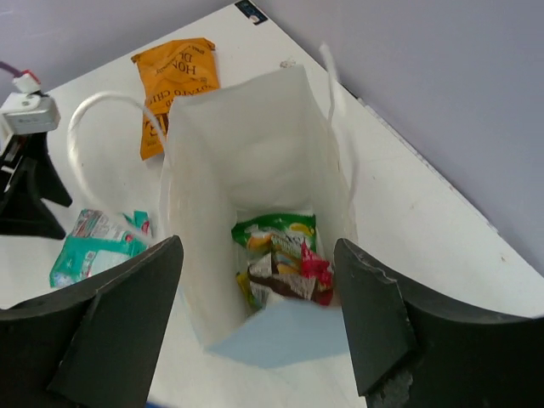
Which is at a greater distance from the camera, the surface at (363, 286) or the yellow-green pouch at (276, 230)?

The yellow-green pouch at (276, 230)

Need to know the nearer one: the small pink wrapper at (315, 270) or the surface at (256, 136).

The surface at (256, 136)

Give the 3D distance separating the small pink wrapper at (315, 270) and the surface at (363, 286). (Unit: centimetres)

30.0 centimetres

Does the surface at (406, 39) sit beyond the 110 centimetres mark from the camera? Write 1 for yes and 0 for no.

0

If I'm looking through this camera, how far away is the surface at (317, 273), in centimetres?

39.9 centimetres

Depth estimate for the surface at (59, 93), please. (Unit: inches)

28.4 inches

